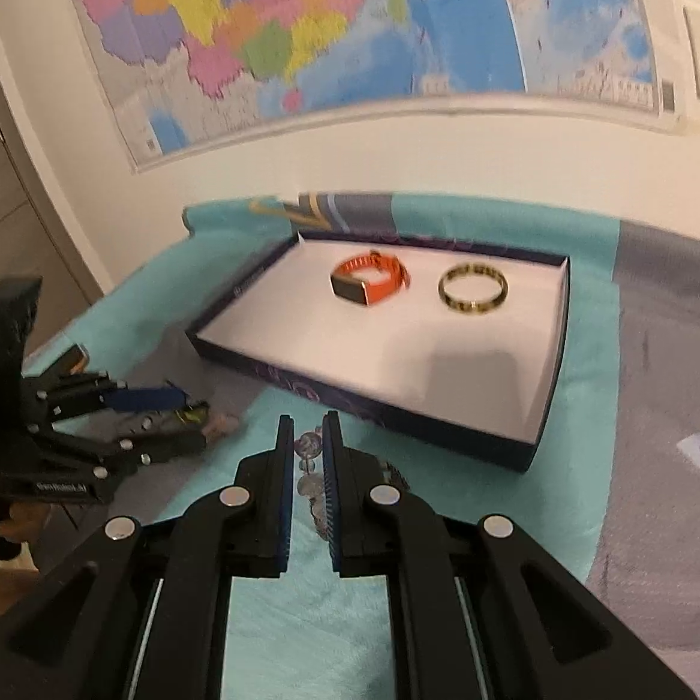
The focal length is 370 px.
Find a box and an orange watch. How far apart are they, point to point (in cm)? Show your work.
Box: pixel (460, 381), depth ~ 23.3 cm
Orange watch: pixel (348, 287), depth ~ 32.1 cm
Gap in the image plane ~ 10.0 cm
Depth gap = 32.1 - 23.3 = 8.8 cm
Straight-line distance = sqrt(gap in the image plane**2 + depth gap**2) = sqrt(10.0**2 + 8.8**2) = 13.3 cm
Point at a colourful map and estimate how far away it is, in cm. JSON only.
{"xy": [218, 27], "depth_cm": 35.9}
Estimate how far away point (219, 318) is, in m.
0.354
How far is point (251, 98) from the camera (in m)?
0.423
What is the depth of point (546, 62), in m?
0.203
